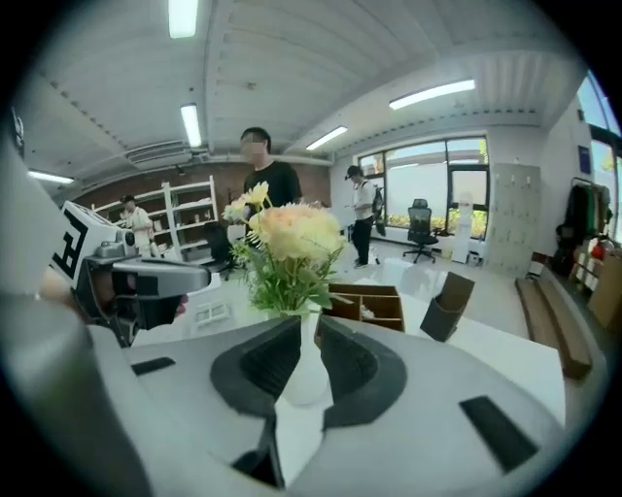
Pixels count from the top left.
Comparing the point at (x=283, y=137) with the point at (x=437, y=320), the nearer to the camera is the point at (x=437, y=320).
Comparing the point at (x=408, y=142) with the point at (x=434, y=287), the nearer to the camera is the point at (x=434, y=287).
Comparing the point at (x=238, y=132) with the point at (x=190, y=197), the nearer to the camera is the point at (x=238, y=132).
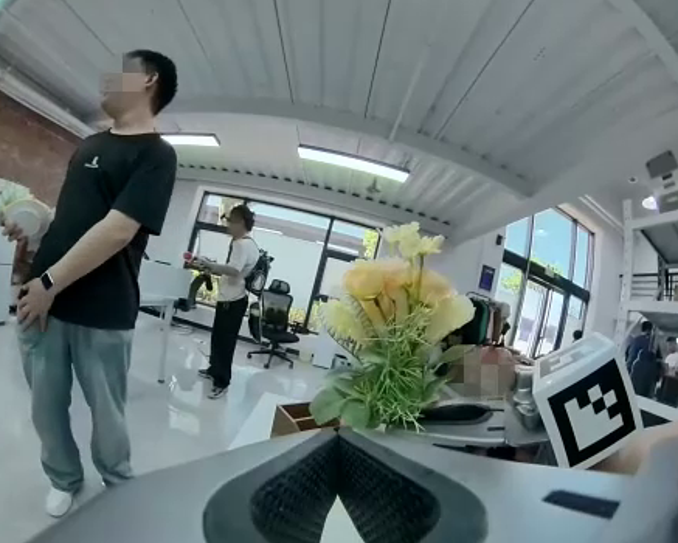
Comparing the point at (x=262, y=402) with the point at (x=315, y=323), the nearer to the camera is the point at (x=262, y=402).
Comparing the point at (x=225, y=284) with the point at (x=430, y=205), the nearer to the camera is the point at (x=225, y=284).
